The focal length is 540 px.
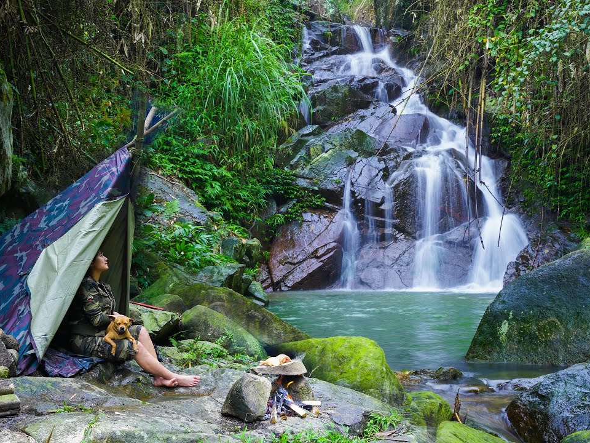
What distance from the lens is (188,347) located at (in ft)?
15.8

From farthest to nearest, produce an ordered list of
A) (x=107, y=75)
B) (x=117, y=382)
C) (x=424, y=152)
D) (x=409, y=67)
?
1. (x=409, y=67)
2. (x=424, y=152)
3. (x=107, y=75)
4. (x=117, y=382)

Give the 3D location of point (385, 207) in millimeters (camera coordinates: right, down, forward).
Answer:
(2133, -328, 12806)

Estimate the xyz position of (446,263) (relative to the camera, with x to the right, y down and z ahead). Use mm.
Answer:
(3358, 934, 12007)

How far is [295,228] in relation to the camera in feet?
40.9

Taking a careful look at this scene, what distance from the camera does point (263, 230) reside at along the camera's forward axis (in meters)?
12.5

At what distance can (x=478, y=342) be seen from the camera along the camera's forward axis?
6036mm

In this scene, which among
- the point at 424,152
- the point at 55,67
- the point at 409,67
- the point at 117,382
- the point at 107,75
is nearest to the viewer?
the point at 117,382

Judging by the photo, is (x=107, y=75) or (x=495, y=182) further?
(x=495, y=182)

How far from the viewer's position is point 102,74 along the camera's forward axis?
858cm

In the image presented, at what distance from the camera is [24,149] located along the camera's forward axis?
6.92m

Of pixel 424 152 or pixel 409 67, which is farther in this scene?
pixel 409 67

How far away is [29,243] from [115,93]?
602 centimetres

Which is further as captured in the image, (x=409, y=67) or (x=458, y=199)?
(x=409, y=67)

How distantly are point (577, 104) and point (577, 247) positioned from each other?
8.97 ft

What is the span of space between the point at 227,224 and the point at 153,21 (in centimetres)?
431

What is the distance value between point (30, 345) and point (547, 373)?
471cm

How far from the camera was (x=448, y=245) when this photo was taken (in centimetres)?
1223

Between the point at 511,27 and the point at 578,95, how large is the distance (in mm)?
1830

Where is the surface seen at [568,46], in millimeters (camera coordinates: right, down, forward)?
(4412, -2820, 8774)

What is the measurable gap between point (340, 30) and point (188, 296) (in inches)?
540

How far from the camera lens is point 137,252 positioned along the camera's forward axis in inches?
274

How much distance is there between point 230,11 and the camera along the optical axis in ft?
39.4
